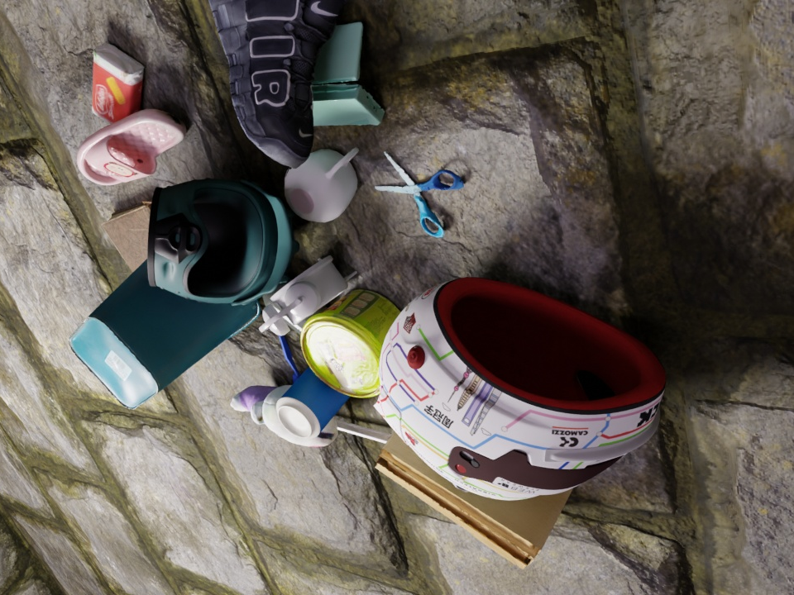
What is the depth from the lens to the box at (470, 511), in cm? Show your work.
Edges: (381, 449), (552, 529)
Real size across the line of sight ≈ 26.9 cm
Apparent size = √((552 - 381)² + (529 - 449)²) = 189 px
Focal length ≈ 760 px
Distance = focal length · real size / apparent size = 760 · 26.9 / 189 = 108.2 cm
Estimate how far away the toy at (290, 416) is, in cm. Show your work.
Edges: (245, 388), (333, 441)
Real size across the line of sight ≈ 17.2 cm
Apparent size = √((333 - 245)² + (441 - 388)²) = 103 px
Distance = focal length · real size / apparent size = 760 · 17.2 / 103 = 126.9 cm
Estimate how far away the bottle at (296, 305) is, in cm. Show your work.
Edges: (259, 331), (314, 287)
Real size across the line of sight ≈ 10.8 cm
Apparent size = √((314 - 259)² + (331 - 287)²) = 70 px
Distance = focal length · real size / apparent size = 760 · 10.8 / 70 = 117.3 cm
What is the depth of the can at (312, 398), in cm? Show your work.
Edges: (326, 384), (288, 431)
Real size across the line of sight ≈ 9.3 cm
Apparent size = √((326 - 288)² + (431 - 384)²) = 60 px
Distance = focal length · real size / apparent size = 760 · 9.3 / 60 = 117.8 cm
